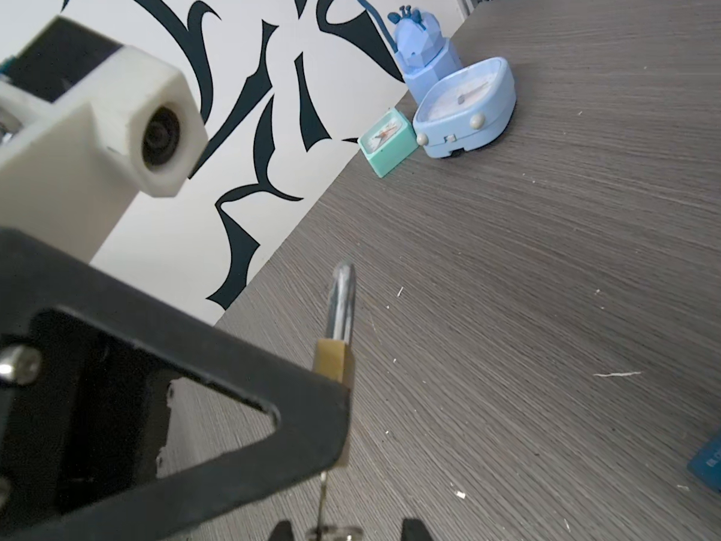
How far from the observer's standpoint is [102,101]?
11.6 centimetres

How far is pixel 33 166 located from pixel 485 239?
315 mm

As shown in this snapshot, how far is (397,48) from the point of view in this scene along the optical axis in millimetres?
472

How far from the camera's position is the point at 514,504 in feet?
0.747

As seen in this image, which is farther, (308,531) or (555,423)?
(308,531)

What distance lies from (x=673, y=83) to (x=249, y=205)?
49.5 centimetres

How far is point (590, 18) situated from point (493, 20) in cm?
14.7

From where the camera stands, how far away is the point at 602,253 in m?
0.287

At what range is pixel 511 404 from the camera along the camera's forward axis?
262 millimetres

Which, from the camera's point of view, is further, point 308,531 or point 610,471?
point 308,531

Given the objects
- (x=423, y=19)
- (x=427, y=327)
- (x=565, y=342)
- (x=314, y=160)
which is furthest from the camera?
(x=314, y=160)

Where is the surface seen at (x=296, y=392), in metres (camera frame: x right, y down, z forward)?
(-0.014, 0.024, 0.082)

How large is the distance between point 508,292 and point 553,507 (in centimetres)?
14.3

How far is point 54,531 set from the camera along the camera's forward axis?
0.063m

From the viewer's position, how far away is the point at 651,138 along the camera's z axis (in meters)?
0.317

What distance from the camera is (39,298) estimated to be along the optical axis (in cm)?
7.4

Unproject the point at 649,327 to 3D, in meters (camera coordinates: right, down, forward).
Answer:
(0.172, 0.033, 0.242)

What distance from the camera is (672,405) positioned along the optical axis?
0.703ft

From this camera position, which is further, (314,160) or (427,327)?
(314,160)

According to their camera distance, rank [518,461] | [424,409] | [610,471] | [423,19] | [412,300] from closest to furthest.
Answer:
[610,471] < [518,461] < [424,409] < [412,300] < [423,19]

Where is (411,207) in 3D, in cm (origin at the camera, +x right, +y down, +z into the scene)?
(5.4, -6.1, 44.2)

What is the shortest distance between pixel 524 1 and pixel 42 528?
642mm

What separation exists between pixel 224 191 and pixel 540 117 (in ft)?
1.340
